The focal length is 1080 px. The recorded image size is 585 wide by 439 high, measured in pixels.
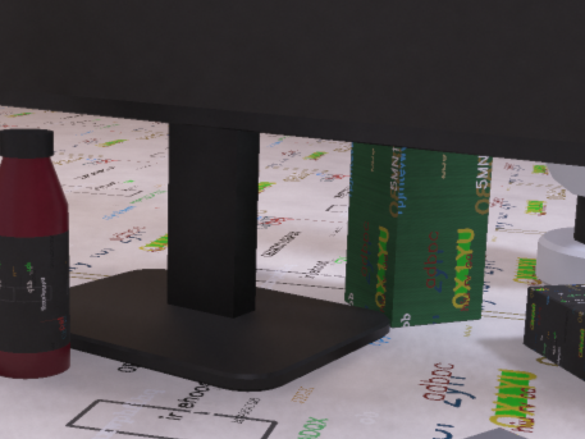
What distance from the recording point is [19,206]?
0.582m

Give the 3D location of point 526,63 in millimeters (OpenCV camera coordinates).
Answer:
(119, -80, 557)

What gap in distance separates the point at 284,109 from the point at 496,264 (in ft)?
1.142

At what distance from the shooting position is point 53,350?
0.603m

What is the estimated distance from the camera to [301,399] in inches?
22.93

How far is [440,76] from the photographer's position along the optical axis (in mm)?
584

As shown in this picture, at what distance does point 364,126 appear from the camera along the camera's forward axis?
61.4cm

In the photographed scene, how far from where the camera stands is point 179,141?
0.700m

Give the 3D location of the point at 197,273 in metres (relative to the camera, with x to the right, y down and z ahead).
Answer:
(-0.062, 0.035, 0.707)

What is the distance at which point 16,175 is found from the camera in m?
0.584

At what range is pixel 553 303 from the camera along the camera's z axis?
658mm
